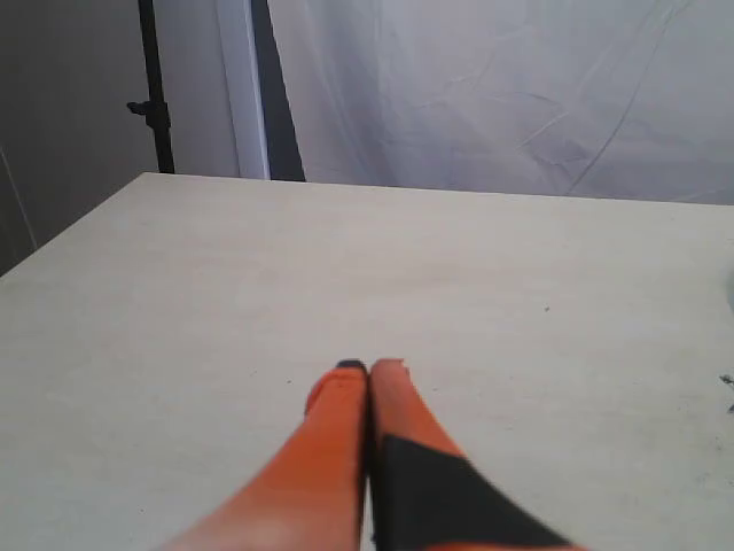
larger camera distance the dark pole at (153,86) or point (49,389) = the dark pole at (153,86)
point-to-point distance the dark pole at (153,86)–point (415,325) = 18.8 in
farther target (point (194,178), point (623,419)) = point (194,178)
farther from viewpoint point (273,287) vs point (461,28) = point (461,28)
